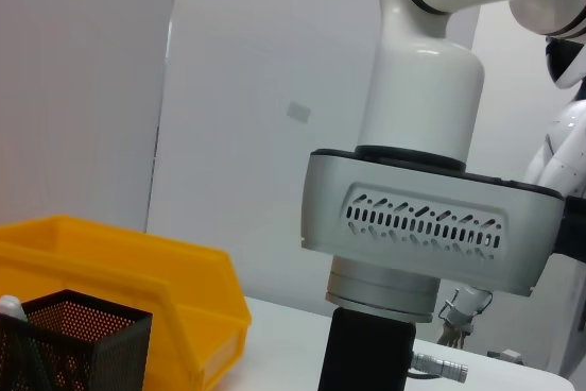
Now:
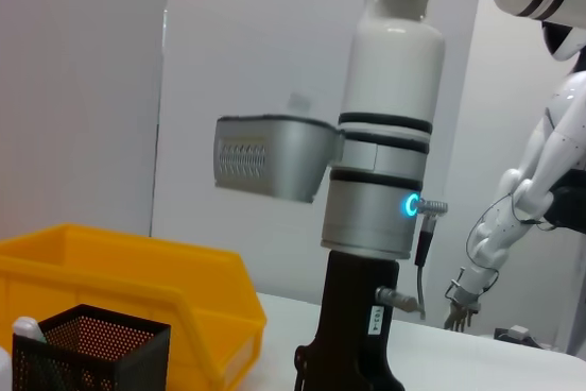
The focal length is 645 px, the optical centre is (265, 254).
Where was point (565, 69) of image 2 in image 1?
[566, 97]
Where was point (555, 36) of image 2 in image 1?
[559, 64]
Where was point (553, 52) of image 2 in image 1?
[555, 79]
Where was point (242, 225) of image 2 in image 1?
[236, 230]
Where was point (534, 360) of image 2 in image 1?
[516, 376]
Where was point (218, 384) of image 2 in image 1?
[197, 376]
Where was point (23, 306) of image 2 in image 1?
[11, 290]
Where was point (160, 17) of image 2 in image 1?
[166, 21]
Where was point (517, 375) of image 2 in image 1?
[498, 389]
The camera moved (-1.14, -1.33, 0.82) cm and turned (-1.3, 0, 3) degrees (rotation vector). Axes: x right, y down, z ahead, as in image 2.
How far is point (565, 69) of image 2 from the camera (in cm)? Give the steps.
In image 1: (566, 97)
Lens distortion: small
With the camera's turn undone = (566, 97) rotated by (1.3, 0, -3) degrees = (559, 66)
Shift in x = 559 - 565 = -6 px, too small to triangulate
Estimated depth ≈ 228.2 cm
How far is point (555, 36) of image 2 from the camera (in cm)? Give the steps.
In image 1: (559, 64)
Lens distortion: small
With the camera's turn undone = (559, 64) rotated by (1.3, 0, -3) degrees = (550, 33)
Shift in x = 550 - 555 = -5 px, too small to triangulate
Estimated depth ≈ 186.4 cm
